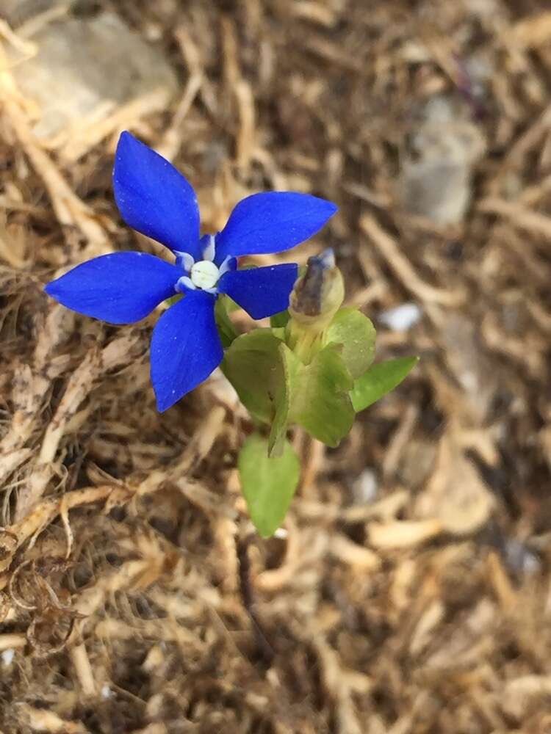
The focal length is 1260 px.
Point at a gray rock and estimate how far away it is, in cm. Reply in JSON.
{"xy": [88, 70], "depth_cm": 12.0}
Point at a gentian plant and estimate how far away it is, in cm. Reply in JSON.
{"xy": [207, 335], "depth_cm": 9.1}
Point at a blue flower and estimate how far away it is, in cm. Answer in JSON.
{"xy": [191, 269], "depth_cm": 9.4}
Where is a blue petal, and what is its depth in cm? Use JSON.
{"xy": [116, 286], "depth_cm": 8.9}
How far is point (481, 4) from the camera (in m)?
0.153
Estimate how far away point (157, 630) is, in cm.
10.8
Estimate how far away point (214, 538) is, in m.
0.113
